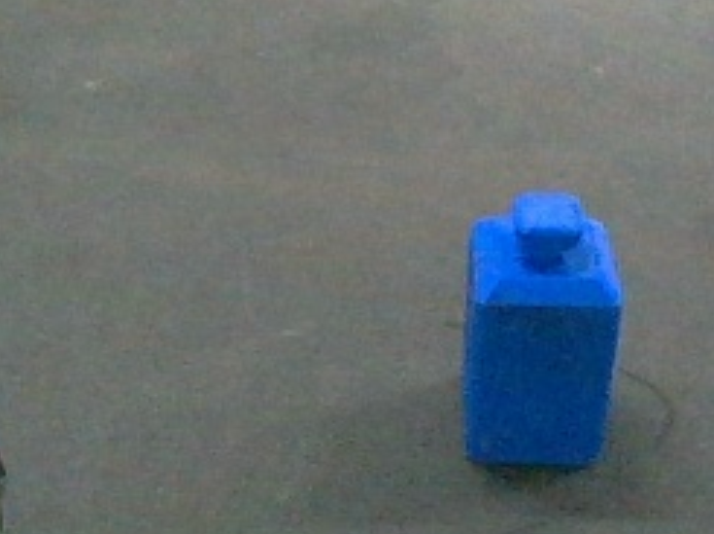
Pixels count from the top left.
<question>On which side should I place a label so it sits over the blue bin @ (x=543, y=299), right or left?</question>
<answer>right</answer>
<question>If the image were mistakenly rotated 180 degrees, which side of centre would the blue bin @ (x=543, y=299) land on, right or left?</question>
<answer>left</answer>
